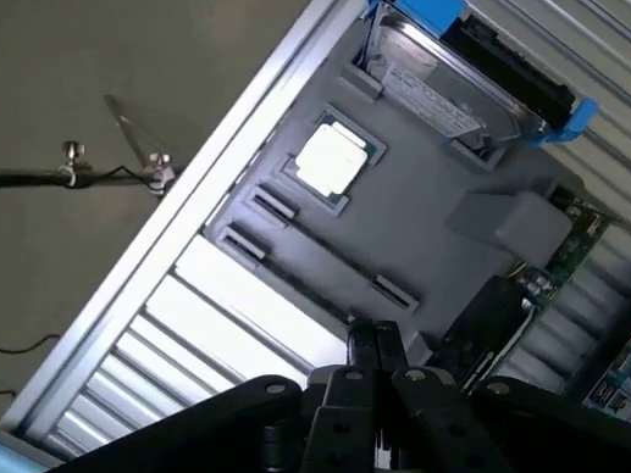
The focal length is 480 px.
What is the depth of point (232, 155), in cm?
36.9
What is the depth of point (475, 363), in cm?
29.3
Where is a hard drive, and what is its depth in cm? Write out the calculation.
Pixel: (461, 81)
Opposite edges: (375, 17), (543, 135)
Apparent size = √((543 − 375)² + (135 − 17)²) = 205 px
Physical size ≈ 9.8 cm
Depth = focal length × physical size ÷ apparent size = 480 × 9.8 ÷ 205 = 22.9 cm
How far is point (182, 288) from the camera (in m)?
0.372
